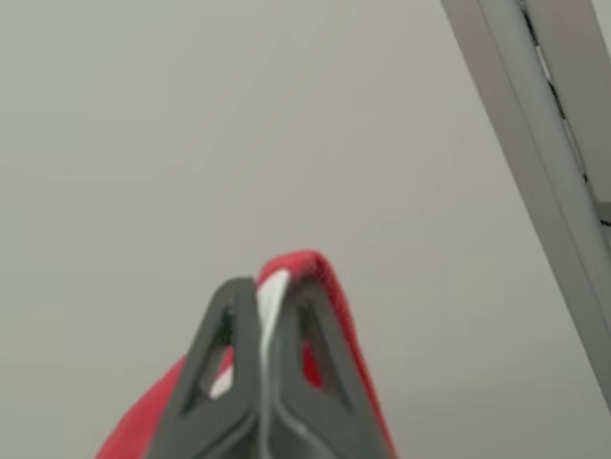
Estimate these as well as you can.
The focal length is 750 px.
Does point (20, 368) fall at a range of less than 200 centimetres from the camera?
Yes.

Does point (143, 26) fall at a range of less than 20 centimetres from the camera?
No.

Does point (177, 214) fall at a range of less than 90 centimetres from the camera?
Yes.

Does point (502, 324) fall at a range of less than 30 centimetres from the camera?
No.

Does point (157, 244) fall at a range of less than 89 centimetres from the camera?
Yes.

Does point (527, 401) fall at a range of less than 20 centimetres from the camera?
No.

